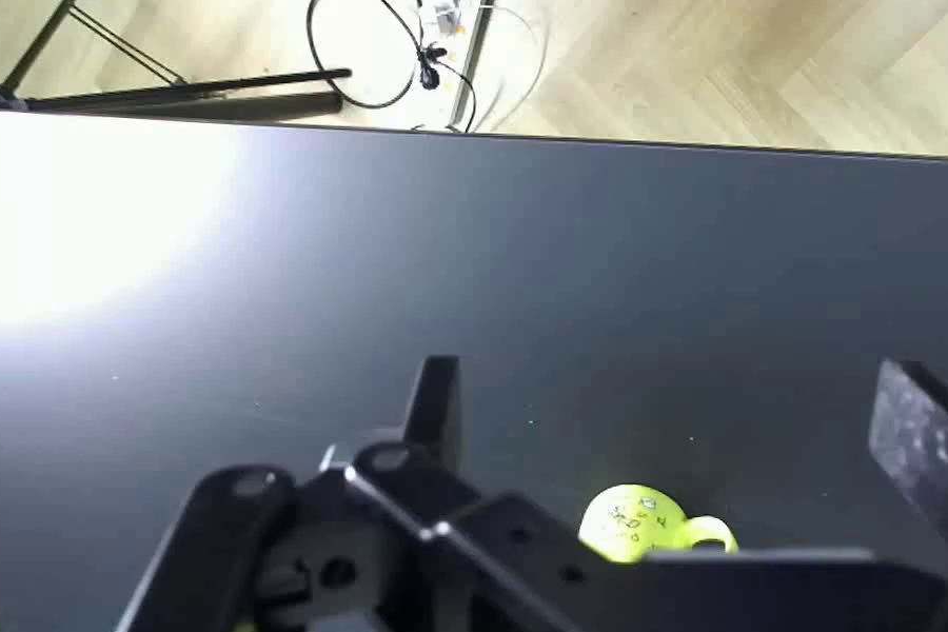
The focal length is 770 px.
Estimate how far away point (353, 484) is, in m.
0.110
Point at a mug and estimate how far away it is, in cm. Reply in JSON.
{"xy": [626, 524], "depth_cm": 53.7}
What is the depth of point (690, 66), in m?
1.260
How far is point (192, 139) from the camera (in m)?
0.591
